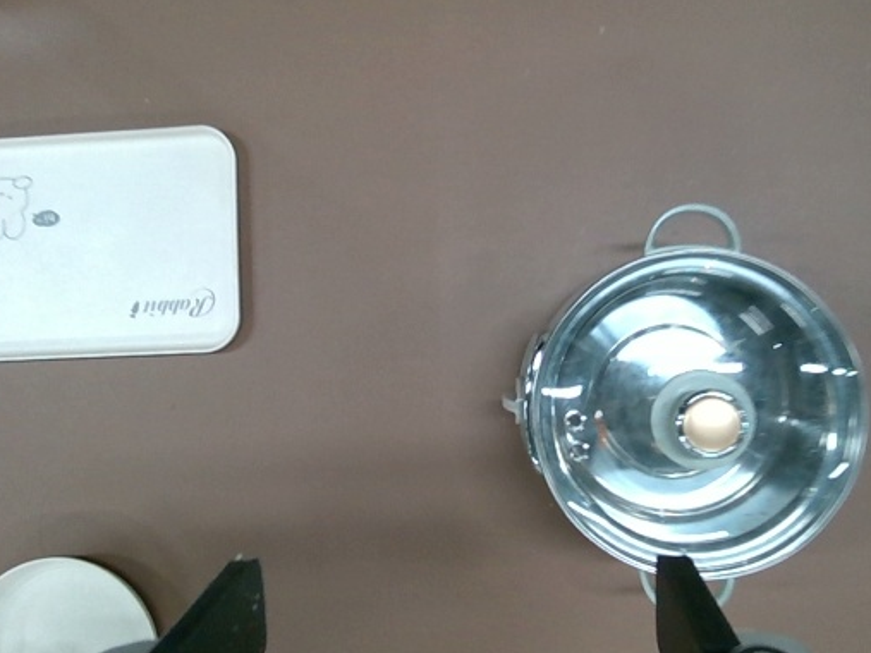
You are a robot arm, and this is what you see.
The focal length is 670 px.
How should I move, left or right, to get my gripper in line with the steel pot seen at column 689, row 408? Right
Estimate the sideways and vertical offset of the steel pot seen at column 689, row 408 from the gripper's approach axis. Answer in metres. 0.135 metres to the right, 0.025 metres down
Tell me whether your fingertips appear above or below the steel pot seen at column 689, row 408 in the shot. Below
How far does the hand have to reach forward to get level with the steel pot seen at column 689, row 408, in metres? Approximately 0.269 metres
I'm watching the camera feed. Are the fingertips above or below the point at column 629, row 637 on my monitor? Above
